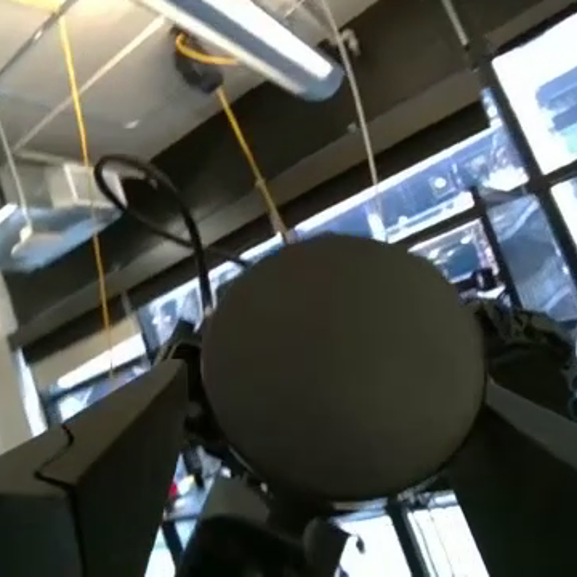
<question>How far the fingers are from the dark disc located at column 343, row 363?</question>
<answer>23 millimetres.</answer>
